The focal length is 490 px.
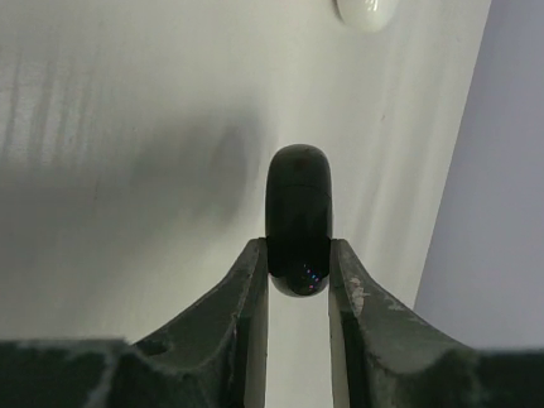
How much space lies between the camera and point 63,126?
0.106 m

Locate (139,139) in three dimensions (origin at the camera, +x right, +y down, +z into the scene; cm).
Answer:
(-3.3, -1.6, 12.6)

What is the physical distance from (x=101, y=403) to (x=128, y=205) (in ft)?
0.324

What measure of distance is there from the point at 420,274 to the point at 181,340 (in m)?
0.667

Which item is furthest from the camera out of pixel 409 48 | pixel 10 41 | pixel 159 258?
pixel 409 48

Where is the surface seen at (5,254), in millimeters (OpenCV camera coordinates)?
(-53, 10, 102)

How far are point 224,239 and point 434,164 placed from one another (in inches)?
17.07

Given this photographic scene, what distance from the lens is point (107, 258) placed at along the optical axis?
0.128 meters

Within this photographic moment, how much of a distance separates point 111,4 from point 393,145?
0.281 m

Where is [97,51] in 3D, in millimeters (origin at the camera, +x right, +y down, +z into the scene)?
(-37, -33, 107)

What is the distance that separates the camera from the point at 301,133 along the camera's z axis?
0.690ft

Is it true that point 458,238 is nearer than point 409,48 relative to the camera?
No

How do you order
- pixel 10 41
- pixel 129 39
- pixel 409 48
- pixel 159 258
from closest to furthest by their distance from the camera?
pixel 10 41 < pixel 129 39 < pixel 159 258 < pixel 409 48

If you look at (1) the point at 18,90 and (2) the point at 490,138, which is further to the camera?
(2) the point at 490,138

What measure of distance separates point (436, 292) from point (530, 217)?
7.10 inches

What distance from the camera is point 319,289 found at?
147mm

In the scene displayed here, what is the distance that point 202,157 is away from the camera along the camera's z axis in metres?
0.152

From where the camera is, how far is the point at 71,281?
0.393ft

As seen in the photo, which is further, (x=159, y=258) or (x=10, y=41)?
(x=159, y=258)

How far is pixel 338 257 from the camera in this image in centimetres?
12.9

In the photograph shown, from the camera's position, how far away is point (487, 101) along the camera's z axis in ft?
2.282

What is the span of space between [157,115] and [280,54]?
0.065m

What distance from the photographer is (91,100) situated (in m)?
0.110
